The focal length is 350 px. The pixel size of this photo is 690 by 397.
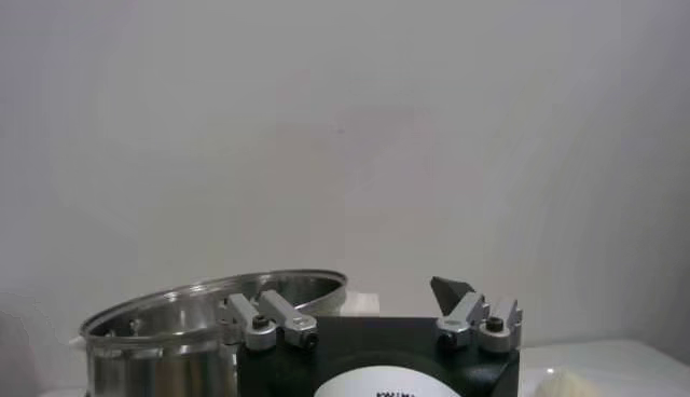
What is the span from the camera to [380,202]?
71.9 centimetres

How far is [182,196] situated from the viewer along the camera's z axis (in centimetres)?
74.1

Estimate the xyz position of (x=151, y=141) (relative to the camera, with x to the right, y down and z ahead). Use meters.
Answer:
(-0.410, -0.121, 0.729)

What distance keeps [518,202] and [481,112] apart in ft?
0.629

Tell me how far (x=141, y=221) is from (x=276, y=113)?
0.368 m

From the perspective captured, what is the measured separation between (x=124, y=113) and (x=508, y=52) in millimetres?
779

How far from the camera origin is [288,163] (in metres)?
0.730

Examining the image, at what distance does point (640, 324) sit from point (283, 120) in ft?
2.729

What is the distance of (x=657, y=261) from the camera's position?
69.6 cm

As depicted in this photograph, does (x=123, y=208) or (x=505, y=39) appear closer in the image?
(x=505, y=39)

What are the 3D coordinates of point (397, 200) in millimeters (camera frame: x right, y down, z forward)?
(98, 0, 715)

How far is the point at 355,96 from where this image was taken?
70.2 centimetres

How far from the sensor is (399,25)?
69.0cm

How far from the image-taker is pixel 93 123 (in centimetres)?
72.0

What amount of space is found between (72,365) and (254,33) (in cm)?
80.1

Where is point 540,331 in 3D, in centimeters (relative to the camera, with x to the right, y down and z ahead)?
(39.7, 27.2, 72.5)

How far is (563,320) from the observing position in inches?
28.36

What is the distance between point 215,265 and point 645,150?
0.896m

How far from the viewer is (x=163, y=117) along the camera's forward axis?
71.9 centimetres
